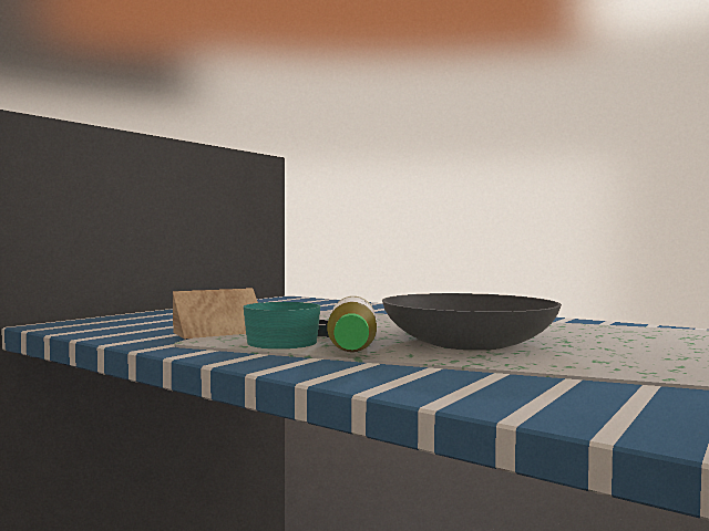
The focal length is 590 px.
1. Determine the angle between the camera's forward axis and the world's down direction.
87°
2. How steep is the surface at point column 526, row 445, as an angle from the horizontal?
90°
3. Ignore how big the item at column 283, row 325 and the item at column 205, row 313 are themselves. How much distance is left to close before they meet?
35 mm
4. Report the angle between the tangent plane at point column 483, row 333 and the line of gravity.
44°
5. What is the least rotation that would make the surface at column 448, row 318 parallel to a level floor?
68°
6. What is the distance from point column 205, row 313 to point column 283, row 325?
130 mm
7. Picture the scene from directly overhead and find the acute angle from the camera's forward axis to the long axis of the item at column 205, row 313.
59°
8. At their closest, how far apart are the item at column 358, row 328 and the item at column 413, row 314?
11 mm
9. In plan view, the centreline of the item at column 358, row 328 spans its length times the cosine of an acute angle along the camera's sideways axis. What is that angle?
89°
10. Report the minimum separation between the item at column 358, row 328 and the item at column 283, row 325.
10 mm
